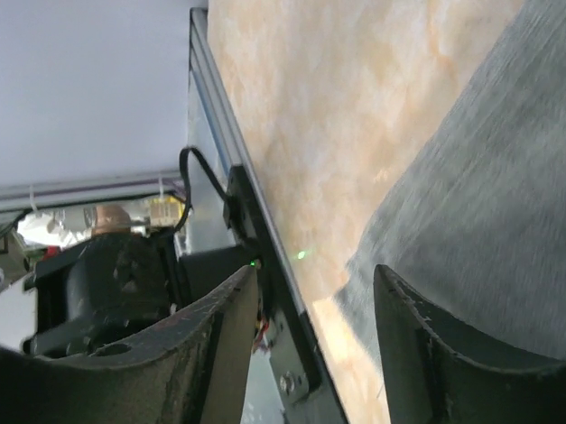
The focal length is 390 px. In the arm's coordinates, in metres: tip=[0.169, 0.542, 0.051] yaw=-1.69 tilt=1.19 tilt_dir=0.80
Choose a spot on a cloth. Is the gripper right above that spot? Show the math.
Cloth: pixel (540, 223)
Going straight down, the gripper lands at: (389, 258)
Error right in the picture ~ 0.065 m
Error up in the picture ~ 0.032 m
Picture right, in the arm's axes = (cos(yaw), sin(yaw)) = (cos(-1.69), sin(-1.69)) = (-0.119, -0.993)
Picture up, in the arm's axes = (-sin(yaw), cos(yaw)) = (0.993, -0.119)
Move = error right * picture right + error up * picture up = 0.065 * (-0.119, -0.993) + 0.032 * (0.993, -0.119) = (0.024, -0.068) m
New position = tip + move = (0.169, 0.542) + (0.024, -0.068) = (0.193, 0.474) m
Length of the move = sqrt(0.024**2 + (-0.068)**2) = 0.072 m
Lined up (within 0.02 m)? 0.072 >= 0.02, so no
